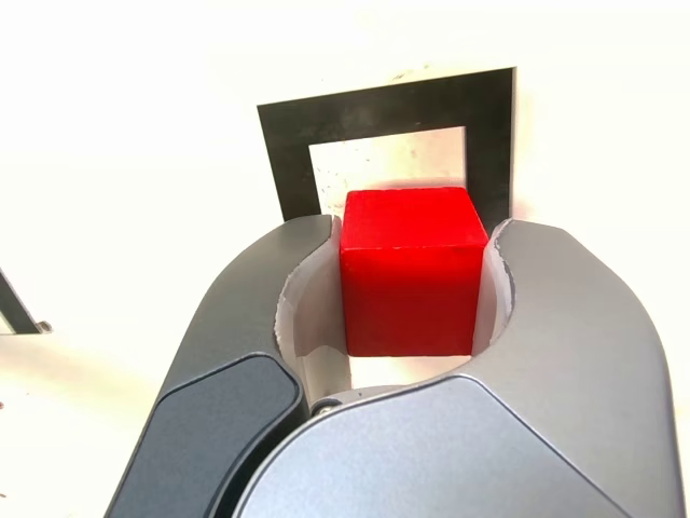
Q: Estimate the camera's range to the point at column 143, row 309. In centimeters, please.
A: about 22.6 centimeters
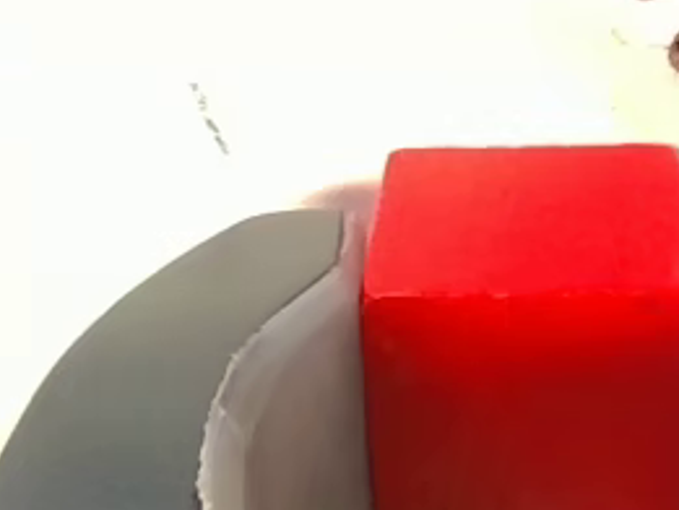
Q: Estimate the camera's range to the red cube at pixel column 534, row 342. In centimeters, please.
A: about 10.4 centimeters
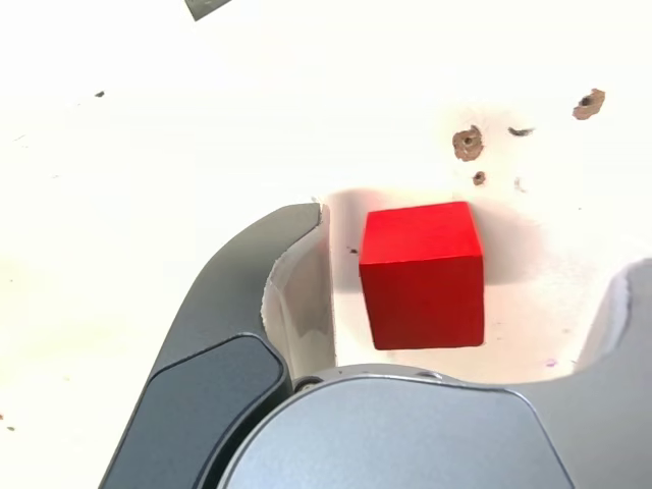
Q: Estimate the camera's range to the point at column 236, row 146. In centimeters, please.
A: about 15.5 centimeters
